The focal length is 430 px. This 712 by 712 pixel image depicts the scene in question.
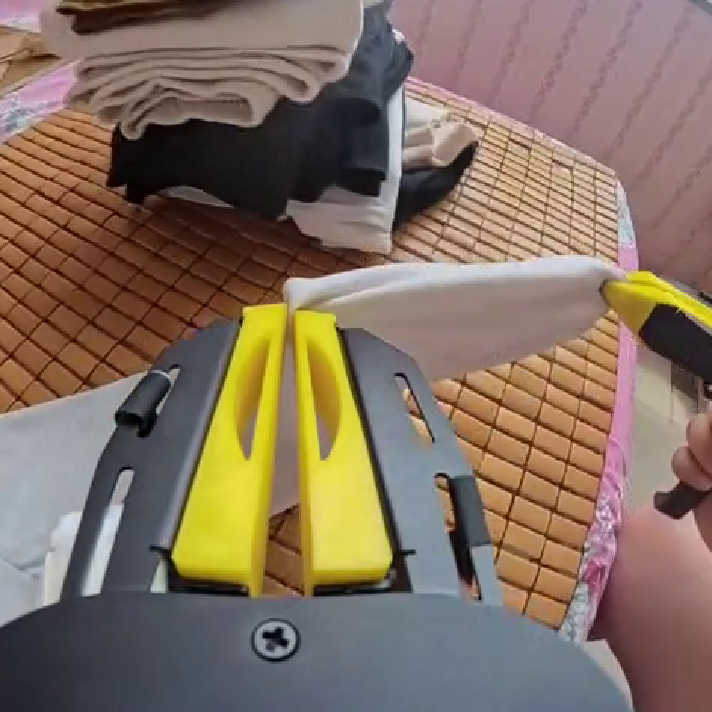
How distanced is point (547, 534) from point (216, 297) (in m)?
0.416

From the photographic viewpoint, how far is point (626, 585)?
37.8 cm

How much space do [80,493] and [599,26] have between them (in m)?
1.514

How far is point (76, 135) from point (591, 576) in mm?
907

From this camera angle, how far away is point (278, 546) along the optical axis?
0.333 metres

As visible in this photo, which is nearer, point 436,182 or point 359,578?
point 359,578

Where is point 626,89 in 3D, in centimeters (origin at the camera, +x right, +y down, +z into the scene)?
(84.1, -74.6, 98.2)

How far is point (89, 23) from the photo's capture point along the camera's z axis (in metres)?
0.246

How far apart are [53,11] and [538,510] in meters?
0.663

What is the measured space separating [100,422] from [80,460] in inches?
1.59

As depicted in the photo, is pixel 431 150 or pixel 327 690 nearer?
pixel 327 690

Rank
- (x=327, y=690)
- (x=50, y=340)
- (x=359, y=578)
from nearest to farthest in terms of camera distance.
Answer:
(x=327, y=690) < (x=359, y=578) < (x=50, y=340)

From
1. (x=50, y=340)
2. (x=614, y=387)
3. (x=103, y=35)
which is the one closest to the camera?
(x=103, y=35)

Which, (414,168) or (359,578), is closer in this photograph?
(359,578)

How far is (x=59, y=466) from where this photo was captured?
320 mm

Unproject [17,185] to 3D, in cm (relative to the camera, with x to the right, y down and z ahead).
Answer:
(-48.4, -23.9, 45.3)

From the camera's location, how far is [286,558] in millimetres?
334

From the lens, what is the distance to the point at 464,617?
0.180 feet

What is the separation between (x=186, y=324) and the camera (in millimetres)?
417

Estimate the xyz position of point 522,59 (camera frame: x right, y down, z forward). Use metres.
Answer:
(0.542, -0.871, 1.058)

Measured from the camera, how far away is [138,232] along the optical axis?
1.506 feet

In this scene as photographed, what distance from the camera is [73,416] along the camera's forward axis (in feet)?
1.130

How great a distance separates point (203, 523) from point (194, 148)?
413 mm
